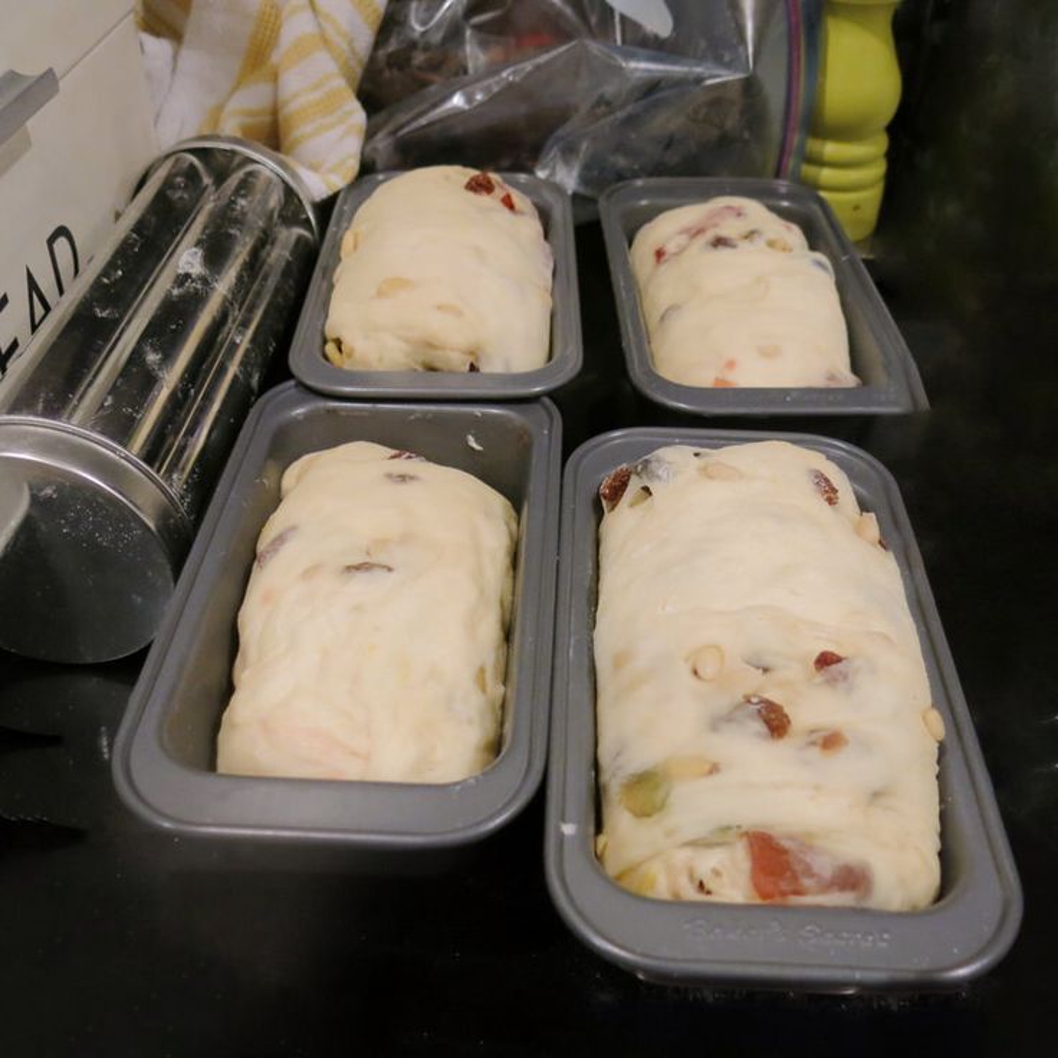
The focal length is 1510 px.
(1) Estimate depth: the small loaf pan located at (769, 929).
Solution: 32.3 centimetres
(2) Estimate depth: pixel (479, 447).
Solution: 46.2 centimetres
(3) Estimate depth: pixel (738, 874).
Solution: 33.2 centimetres
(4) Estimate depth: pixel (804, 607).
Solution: 37.9 centimetres
